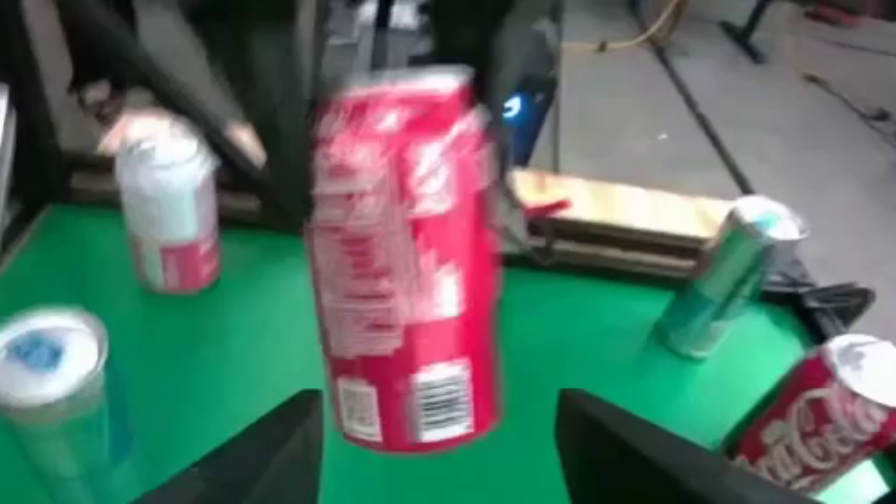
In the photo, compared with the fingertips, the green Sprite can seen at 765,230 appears higher.
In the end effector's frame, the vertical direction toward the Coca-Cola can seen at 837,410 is down.
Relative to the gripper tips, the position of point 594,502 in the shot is lower.
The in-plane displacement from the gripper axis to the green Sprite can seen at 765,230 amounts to 10.0 inches to the right and 1.3 inches down.
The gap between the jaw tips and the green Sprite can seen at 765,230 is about 16.2 inches.
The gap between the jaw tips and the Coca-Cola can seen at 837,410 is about 13.3 inches.
